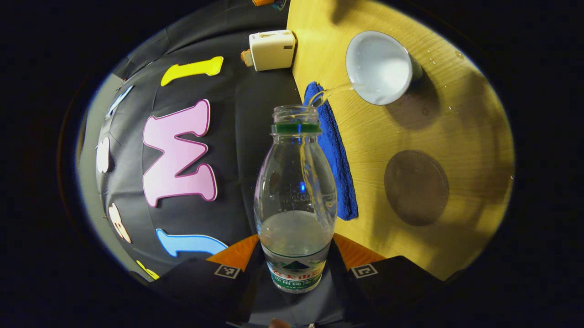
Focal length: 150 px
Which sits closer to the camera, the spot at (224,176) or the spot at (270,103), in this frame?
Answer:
spot at (224,176)
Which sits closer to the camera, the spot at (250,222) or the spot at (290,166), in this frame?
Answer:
spot at (290,166)
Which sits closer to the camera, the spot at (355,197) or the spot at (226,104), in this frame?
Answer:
spot at (355,197)
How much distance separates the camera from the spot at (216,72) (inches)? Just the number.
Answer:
15.4
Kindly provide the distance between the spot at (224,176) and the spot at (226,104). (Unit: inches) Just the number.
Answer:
10.3
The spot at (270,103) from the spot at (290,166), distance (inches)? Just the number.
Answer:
16.4
